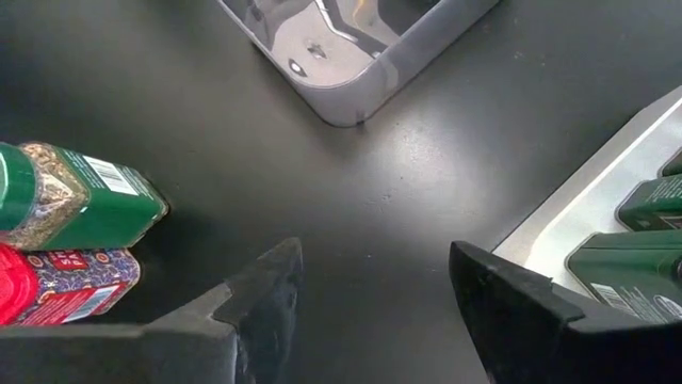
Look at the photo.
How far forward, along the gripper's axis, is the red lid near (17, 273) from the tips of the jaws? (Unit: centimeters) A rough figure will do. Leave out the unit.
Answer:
4
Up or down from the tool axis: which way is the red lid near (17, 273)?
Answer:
down
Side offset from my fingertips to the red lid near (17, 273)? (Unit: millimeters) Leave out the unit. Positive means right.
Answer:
-167
